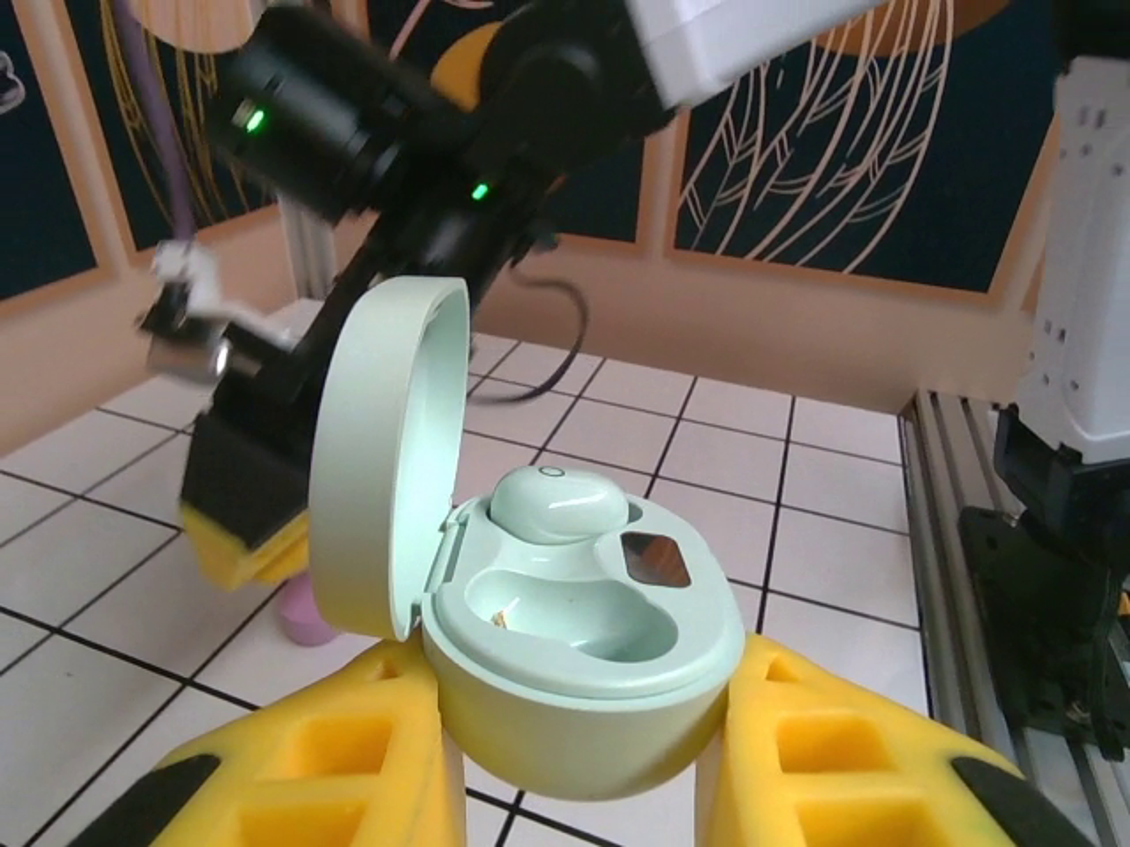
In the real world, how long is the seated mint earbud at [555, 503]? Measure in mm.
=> It's about 21 mm long.
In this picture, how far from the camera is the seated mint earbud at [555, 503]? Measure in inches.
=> Close to 4.0 in.
